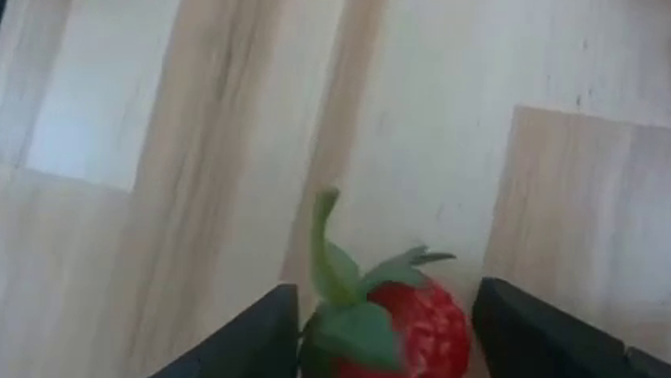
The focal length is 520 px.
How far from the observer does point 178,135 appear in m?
0.126

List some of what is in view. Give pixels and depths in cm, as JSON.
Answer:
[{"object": "red strawberry", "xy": [393, 357], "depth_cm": 8.8}]

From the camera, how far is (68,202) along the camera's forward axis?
130 millimetres

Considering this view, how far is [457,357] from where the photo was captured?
0.090 m

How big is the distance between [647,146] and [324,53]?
71 mm

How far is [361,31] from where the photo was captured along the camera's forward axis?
120 millimetres

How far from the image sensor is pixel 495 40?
113 millimetres

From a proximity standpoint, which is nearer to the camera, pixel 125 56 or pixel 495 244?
pixel 495 244

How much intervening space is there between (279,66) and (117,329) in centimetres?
7.3

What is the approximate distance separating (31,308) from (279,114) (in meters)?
0.079

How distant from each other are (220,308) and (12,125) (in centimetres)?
7.5

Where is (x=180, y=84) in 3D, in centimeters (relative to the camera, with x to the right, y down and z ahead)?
(-3.8, -2.5, 12.8)

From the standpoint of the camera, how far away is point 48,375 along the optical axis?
12.5 centimetres

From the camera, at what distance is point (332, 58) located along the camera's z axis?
0.394 ft

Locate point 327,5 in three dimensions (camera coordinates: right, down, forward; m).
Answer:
(-0.002, -0.042, 0.122)

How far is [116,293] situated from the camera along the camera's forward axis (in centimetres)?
12.4

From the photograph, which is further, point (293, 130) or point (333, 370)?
point (293, 130)

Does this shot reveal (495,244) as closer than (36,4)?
Yes
